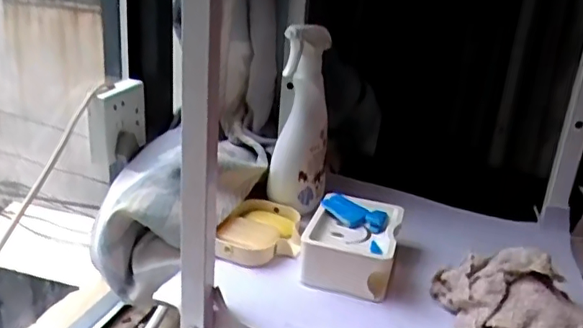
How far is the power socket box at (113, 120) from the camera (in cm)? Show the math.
Opposite edges: (115, 82), (115, 161)
Real span ≈ 10.1 cm
Apparent span = 161 − 82 = 79 px
Focal length ≈ 570 px
Distance from the camera = focal length × real span ÷ apparent span = 570 × 10.1 ÷ 79 = 72.9 cm
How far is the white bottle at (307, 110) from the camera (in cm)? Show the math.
Opposite edges: (316, 24), (294, 208)
Real span ≈ 24.3 cm
Apparent span = √((316 − 294)² + (208 − 24)²) = 185 px
Distance from the camera = focal length × real span ÷ apparent span = 570 × 24.3 ÷ 185 = 74.9 cm
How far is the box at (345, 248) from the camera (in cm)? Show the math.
Opposite edges: (358, 197), (338, 292)
Real span ≈ 11.4 cm
Apparent span = √((358 − 338)² + (292 − 197)²) = 97 px
Distance from the camera = focal length × real span ÷ apparent span = 570 × 11.4 ÷ 97 = 67.0 cm
